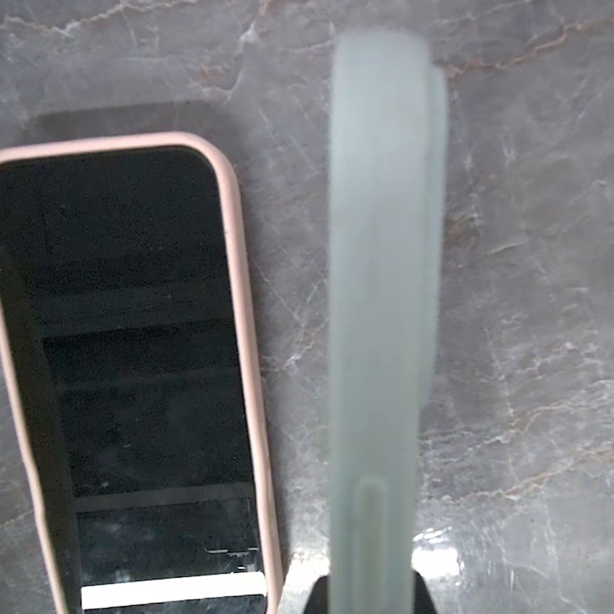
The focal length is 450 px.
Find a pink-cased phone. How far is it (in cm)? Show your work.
Position in the image: (123, 390)
Edge pixels: (11, 407), (260, 377)
Size in pixels = sqrt((260 - 11)**2 + (407 - 377)**2) = 251 px
Physical size ~ 7.8 cm
Distance = focal length * physical size / size in pixels = 450 * 7.8 / 251 = 14.0 cm
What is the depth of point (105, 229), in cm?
13.3
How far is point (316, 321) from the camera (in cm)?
14.4
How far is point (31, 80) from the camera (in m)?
0.14
